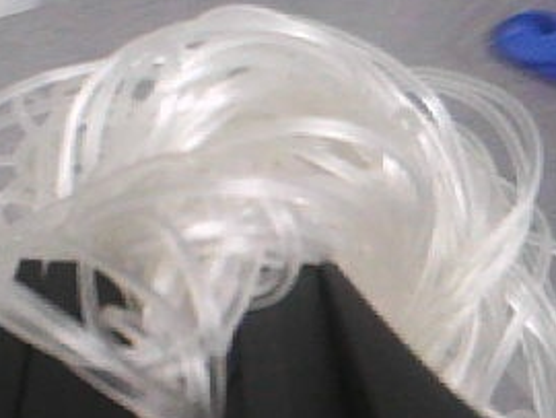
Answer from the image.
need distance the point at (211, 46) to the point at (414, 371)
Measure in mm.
Somewhere around 57 mm.

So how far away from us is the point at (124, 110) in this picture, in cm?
The point at (124, 110) sits about 12.9 cm away.

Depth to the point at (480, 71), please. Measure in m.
Maybe 0.898 m.

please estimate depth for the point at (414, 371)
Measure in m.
Maybe 0.093 m.

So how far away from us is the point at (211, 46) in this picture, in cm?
The point at (211, 46) sits about 13.2 cm away.

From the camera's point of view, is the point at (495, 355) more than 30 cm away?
no

